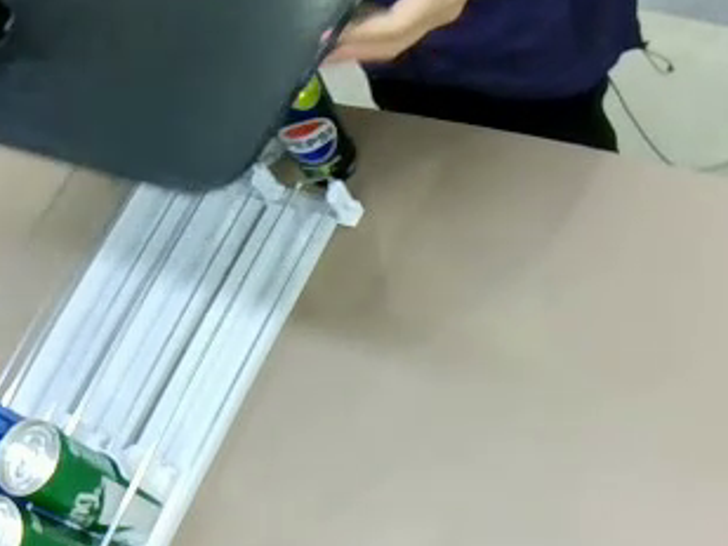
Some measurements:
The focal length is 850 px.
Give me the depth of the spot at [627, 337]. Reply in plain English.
From where the picture was taken, the spot at [627, 337] is about 57.0 centimetres away.
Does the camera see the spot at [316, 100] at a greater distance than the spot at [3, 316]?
No
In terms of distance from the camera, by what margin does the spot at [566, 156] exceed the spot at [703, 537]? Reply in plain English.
Measured from the camera, the spot at [566, 156] sits behind the spot at [703, 537] by 17.0 centimetres.
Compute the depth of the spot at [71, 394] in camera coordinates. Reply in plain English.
The spot at [71, 394] has a depth from the camera of 69.1 centimetres.
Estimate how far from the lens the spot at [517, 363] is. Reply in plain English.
From the viewpoint of this photo, the spot at [517, 363] is 58.8 centimetres away.
